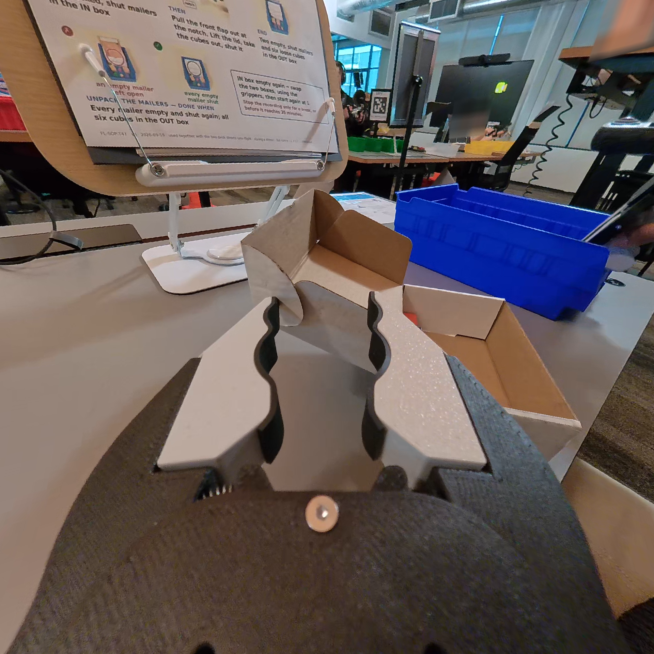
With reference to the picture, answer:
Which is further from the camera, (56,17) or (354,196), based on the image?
(354,196)

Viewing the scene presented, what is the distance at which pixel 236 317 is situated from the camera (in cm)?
31.5

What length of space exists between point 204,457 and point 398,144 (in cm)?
331.2

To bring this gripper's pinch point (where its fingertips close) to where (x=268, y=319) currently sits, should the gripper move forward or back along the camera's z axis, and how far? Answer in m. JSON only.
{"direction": "back", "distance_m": 0.038}

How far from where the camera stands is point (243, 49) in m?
0.290

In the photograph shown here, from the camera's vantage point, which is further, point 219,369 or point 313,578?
point 219,369

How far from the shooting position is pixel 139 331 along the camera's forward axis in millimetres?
284

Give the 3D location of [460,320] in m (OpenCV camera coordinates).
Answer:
(0.146, -0.007, 0.300)

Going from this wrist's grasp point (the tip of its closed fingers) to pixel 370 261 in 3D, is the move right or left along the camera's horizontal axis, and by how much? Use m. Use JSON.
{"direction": "right", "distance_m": 0.045}

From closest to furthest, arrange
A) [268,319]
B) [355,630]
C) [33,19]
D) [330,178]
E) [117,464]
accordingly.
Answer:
1. [355,630]
2. [117,464]
3. [268,319]
4. [33,19]
5. [330,178]

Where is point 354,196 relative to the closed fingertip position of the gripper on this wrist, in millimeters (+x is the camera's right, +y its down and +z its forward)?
(84, -391, 701)

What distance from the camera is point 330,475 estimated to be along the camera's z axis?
18.4cm

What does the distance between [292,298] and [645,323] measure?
502 millimetres

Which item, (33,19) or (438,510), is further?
(33,19)

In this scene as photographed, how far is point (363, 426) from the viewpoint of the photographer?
0.262 feet

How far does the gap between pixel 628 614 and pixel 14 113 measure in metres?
2.032

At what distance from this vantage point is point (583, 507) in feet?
0.834

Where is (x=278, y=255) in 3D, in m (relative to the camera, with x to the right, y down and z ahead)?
(-0.035, -0.052, 0.198)

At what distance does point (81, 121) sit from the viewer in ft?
0.728

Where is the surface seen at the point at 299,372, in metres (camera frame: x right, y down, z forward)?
(-0.026, 0.042, 0.256)

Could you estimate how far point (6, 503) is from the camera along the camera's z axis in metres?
0.157

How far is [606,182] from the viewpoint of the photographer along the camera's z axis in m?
1.275

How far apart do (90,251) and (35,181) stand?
6.244ft

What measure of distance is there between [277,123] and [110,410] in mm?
338

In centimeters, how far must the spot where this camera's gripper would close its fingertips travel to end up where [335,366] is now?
12.5

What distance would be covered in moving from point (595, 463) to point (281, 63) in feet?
4.777

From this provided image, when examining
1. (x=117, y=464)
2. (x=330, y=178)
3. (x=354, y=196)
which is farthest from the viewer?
(x=354, y=196)
